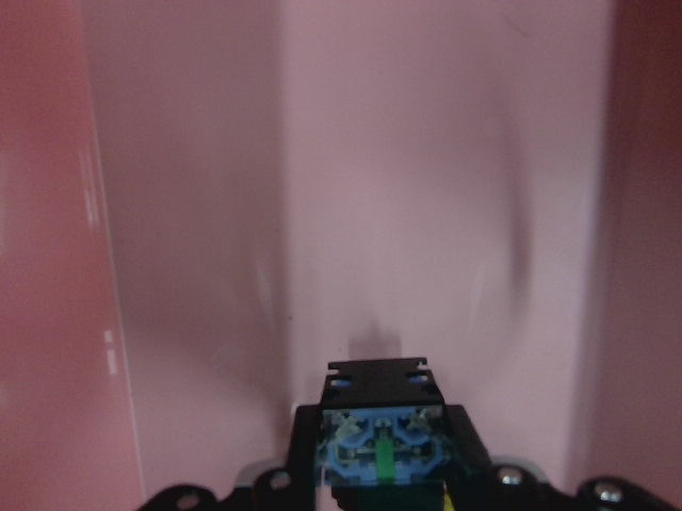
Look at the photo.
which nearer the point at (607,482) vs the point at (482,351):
the point at (607,482)
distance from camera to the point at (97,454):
15.9 cm
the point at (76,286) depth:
14.8 cm
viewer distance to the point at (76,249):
14.8 cm
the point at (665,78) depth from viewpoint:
14.6 cm
